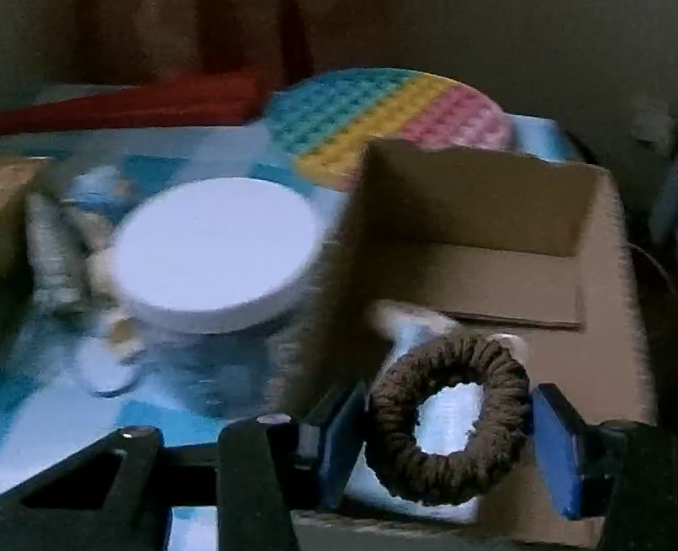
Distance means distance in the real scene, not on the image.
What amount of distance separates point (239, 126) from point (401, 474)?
41.2 centimetres

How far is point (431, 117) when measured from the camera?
0.49m

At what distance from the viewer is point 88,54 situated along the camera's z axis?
712 millimetres

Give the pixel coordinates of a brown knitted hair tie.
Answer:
(448, 418)

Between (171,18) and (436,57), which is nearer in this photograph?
(171,18)

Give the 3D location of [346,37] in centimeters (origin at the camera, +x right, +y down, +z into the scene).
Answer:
(0.2, -37.0, 93.6)

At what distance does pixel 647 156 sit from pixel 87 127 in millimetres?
1063

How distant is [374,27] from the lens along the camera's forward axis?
1063 millimetres

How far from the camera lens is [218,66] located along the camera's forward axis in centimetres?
68.4

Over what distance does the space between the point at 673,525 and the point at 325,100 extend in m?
0.48

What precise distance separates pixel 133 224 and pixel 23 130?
31.6 centimetres

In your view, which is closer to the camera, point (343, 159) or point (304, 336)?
point (304, 336)

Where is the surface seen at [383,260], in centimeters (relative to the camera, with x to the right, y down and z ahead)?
(2.5, -0.9, 35.5)

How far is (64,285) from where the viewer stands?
0.32m

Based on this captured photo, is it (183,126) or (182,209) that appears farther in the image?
(183,126)

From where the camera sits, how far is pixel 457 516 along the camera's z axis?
208mm

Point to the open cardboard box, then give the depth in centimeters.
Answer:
(539, 262), 35.1 centimeters

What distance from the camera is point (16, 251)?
333 mm

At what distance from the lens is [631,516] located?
7.0 centimetres
